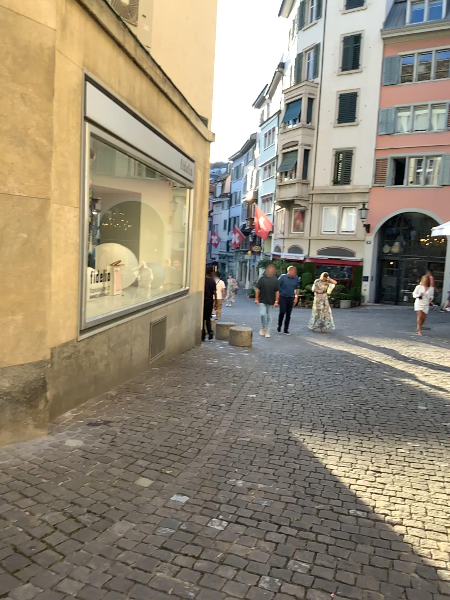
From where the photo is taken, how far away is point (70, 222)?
14.1 ft

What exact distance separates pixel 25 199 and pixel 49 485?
6.18 feet

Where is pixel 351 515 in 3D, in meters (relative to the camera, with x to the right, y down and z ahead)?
(0.76, 1.32, 2.99)

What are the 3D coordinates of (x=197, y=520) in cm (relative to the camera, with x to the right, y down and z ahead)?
(-15, 126, 280)

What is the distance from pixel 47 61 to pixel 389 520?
12.4ft

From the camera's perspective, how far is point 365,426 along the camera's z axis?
4.80 meters

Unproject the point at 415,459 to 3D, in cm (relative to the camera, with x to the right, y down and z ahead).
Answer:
(152, 132, 401)

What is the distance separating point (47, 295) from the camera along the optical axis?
3.81 m

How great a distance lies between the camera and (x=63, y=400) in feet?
14.4

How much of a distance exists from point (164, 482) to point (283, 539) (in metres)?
0.93

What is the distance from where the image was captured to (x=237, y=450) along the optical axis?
4.00 metres

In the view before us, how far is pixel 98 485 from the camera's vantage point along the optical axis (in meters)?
3.11

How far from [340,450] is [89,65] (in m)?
4.00

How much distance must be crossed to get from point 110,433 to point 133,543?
1.63 metres

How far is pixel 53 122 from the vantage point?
3709mm

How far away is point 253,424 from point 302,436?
0.49 metres

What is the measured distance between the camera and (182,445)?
157 inches

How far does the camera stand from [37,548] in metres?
2.38
